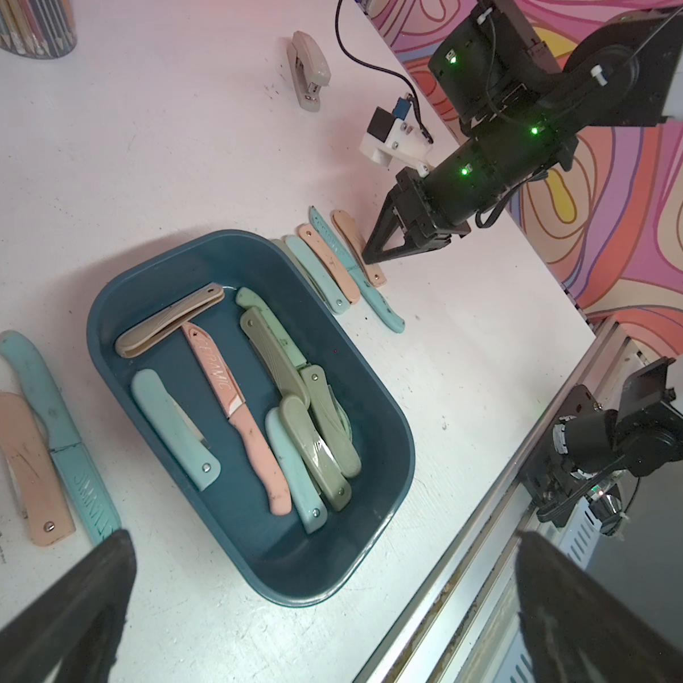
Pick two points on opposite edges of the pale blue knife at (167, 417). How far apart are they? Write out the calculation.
Real size ≈ 9.4 cm
Opposite edges: (135, 374), (214, 481)
Apparent size = √((214 - 135)² + (481 - 374)²) = 133 px
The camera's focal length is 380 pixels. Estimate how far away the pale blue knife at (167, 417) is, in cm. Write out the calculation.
Depth = focal length × real size / apparent size = 380 × 9.4 / 133 = 26.9 cm
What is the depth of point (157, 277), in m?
0.28
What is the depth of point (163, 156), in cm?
38.3
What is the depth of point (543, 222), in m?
0.65
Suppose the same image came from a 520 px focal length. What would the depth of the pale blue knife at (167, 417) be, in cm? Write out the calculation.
Depth = focal length × real size / apparent size = 520 × 9.4 / 133 = 36.8 cm
